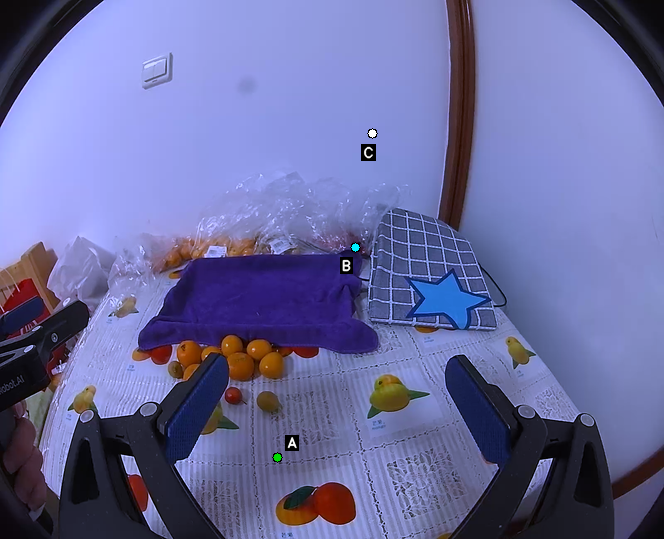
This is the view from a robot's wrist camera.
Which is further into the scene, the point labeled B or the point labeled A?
The point labeled B is farther.
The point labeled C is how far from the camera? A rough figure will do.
Around 575 mm.
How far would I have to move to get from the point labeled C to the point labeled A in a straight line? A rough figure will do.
They're about 692 mm apart.
